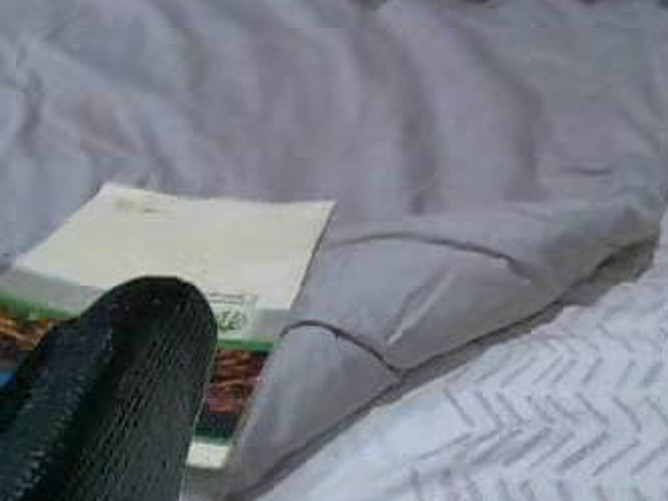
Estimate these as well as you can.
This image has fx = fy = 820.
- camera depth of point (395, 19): 1.083 m.
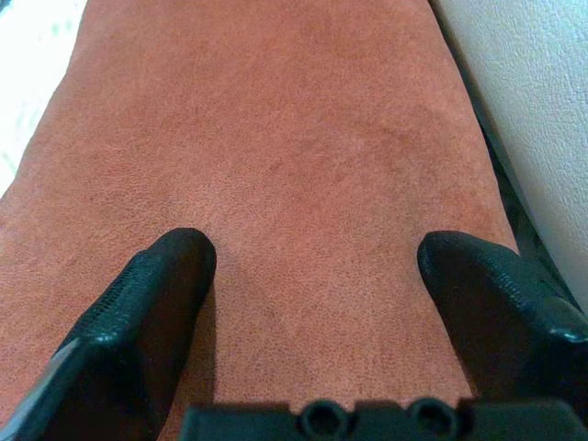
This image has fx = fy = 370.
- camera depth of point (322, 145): 0.130 m.
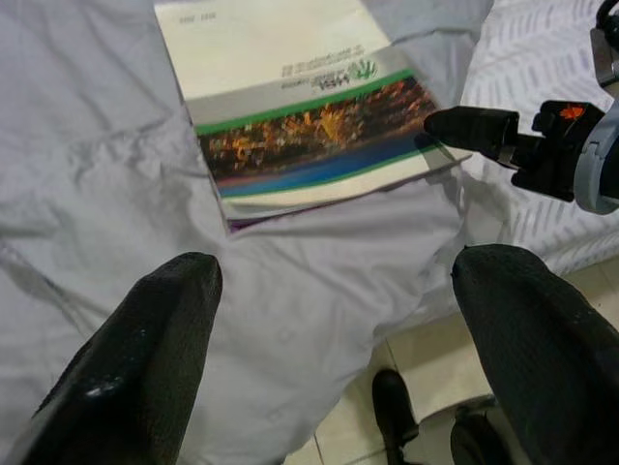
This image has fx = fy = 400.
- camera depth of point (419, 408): 0.751 m.
